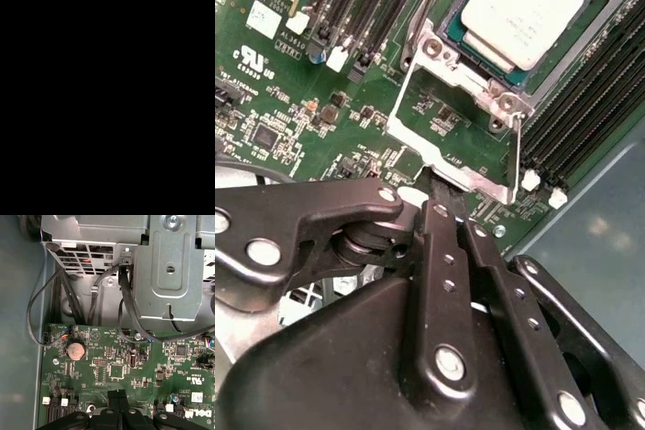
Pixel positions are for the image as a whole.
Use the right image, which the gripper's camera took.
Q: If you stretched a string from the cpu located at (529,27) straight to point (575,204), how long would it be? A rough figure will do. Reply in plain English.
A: Going straight from the cpu located at (529,27) to point (575,204) covers 101 mm.
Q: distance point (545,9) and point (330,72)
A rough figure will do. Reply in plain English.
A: The distance separating point (545,9) and point (330,72) is roughly 103 mm.
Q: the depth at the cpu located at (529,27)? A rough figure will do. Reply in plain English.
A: The scene depth at the cpu located at (529,27) is 164 mm.
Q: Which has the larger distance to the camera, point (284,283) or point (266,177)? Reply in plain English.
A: Comparing point (266,177) and point (284,283), the more distant object is point (266,177).
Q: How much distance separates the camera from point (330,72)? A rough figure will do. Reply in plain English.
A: The range from the camera to point (330,72) is 176 mm.
